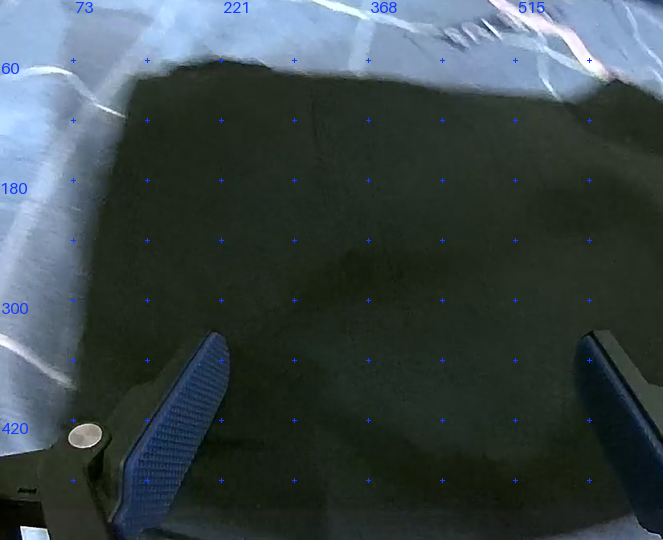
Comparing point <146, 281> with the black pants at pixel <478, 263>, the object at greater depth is the black pants at pixel <478, 263>.
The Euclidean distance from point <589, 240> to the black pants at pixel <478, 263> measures 2 inches.
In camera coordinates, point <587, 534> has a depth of 5 inches.
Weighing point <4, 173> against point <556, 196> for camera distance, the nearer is point <4, 173>.
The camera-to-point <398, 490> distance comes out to 5 inches.
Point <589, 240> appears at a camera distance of 7 inches.
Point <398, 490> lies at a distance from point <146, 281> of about 4 inches.
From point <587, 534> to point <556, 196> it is 5 inches.
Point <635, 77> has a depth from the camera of 12 inches.
